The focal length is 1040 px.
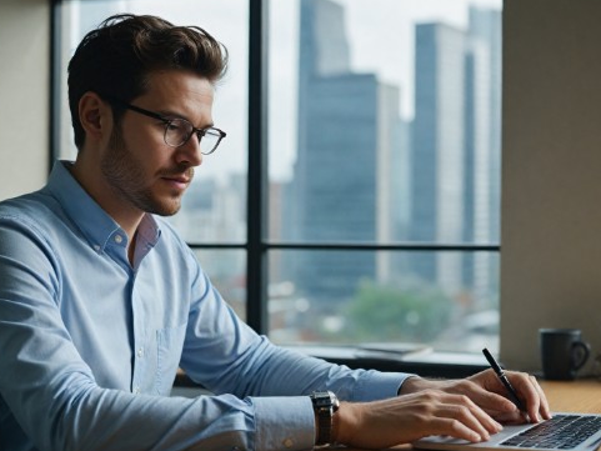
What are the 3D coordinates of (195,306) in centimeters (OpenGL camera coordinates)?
(-22, -17, -213)

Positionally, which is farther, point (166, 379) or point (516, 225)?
point (516, 225)

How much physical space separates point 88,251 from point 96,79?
1.09ft

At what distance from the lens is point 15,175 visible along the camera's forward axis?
3.94 meters

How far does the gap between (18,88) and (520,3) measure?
1.92 metres

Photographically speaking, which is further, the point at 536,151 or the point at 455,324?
the point at 455,324

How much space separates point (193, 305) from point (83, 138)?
0.41 meters

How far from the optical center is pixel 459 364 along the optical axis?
129 inches

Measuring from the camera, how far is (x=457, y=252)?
3649 mm

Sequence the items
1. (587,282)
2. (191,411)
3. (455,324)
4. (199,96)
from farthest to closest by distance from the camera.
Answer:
(455,324) > (587,282) > (199,96) > (191,411)

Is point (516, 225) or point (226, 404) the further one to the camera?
point (516, 225)

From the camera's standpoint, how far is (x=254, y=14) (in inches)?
147

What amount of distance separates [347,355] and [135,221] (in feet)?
5.34

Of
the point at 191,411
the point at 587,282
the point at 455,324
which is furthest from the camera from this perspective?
the point at 455,324

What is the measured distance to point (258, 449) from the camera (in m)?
1.53

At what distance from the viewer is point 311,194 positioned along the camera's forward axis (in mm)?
4004

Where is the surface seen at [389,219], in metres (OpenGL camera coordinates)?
(0.33, 0.02, -3.85)

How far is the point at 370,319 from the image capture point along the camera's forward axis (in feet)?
12.8

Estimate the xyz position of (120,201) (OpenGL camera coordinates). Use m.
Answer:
(-0.33, 0.04, -1.92)

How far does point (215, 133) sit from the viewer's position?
78.3 inches

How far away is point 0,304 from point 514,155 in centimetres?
196

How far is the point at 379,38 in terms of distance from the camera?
3.77 metres

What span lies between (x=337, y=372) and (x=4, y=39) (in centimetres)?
243
